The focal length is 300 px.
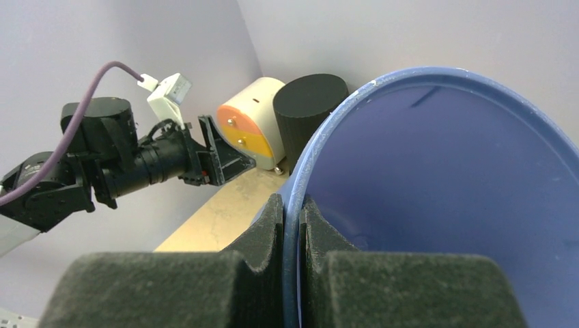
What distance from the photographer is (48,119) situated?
25.32 inches

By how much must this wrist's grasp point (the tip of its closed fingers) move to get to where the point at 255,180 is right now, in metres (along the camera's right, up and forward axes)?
(-0.125, -0.023, 0.806)

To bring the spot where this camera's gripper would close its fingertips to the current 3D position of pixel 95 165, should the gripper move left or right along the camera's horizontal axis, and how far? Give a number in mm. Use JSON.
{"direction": "left", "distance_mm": 236}

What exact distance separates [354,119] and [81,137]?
317 mm

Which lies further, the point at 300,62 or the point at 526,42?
the point at 300,62

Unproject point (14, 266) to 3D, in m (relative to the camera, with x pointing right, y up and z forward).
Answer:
(-0.650, -0.229, 0.675)

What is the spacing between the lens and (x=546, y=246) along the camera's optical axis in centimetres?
17.7

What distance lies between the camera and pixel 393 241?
8.29 inches

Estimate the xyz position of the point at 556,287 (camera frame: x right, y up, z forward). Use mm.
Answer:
(154, -70, 171)

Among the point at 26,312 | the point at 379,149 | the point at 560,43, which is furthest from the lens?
the point at 26,312

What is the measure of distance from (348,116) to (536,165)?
0.123 m

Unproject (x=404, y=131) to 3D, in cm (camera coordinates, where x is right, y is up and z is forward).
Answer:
(6.9, 2.3, 18.6)

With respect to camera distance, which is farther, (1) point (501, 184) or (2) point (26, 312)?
(2) point (26, 312)

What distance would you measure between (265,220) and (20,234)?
385 mm

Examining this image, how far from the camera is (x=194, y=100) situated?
867 mm

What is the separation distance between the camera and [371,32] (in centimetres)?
63.3

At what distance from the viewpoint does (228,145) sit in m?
0.437

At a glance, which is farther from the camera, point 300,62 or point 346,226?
point 300,62

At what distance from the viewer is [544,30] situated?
1.457 feet

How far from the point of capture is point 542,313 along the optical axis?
0.172 metres

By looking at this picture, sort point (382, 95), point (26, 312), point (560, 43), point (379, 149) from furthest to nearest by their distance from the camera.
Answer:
1. point (26, 312)
2. point (560, 43)
3. point (379, 149)
4. point (382, 95)

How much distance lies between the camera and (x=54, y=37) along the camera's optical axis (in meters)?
0.608

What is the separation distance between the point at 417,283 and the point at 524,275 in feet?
0.674

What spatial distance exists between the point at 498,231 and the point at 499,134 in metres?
0.063

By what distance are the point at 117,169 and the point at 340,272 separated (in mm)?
395

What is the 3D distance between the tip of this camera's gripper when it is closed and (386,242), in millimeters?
98

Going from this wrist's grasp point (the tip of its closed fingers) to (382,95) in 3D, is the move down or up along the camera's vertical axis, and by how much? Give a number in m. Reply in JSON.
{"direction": "up", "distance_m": 0.057}
